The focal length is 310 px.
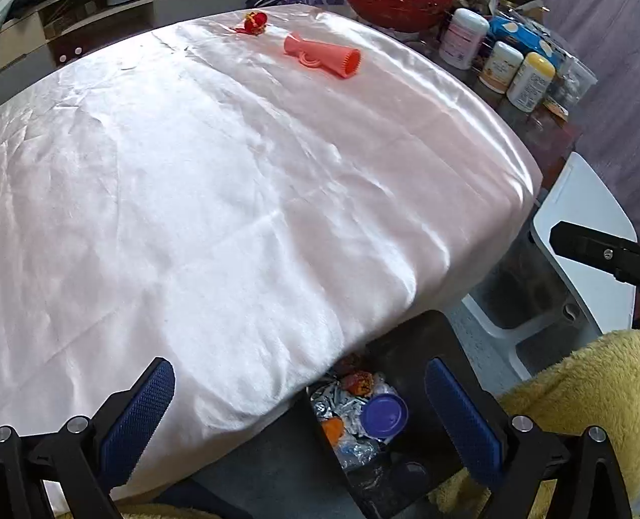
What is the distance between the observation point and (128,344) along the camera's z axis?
0.138m

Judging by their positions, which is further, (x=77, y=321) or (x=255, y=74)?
(x=255, y=74)

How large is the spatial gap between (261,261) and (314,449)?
0.423 metres

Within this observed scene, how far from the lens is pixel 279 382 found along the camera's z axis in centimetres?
14.5

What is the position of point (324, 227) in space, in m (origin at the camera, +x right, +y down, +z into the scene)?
(0.003, -0.020, 0.194)

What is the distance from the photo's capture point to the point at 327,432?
43.4 centimetres

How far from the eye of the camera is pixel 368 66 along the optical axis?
32.6 cm

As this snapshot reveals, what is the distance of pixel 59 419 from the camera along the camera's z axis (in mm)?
106

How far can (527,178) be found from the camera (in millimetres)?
268

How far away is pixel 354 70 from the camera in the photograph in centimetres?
30.4

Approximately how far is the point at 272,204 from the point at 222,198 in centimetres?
3.4

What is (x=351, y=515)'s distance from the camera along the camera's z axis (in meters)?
0.400

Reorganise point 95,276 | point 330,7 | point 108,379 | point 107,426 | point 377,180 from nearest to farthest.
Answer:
point 107,426 → point 108,379 → point 95,276 → point 377,180 → point 330,7

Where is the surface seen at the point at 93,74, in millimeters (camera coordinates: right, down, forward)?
(-287, -247, 265)

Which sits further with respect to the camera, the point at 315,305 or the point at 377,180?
the point at 377,180

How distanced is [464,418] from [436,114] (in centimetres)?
30.7

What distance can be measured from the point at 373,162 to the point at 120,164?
19.9cm

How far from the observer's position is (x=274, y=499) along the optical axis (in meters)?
0.397

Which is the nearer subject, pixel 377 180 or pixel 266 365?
pixel 266 365

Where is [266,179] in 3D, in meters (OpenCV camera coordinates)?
(-0.037, -0.055, 0.206)

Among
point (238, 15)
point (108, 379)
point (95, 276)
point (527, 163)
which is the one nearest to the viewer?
point (108, 379)

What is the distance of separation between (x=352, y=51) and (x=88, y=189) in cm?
28.6

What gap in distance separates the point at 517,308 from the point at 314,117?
681 mm
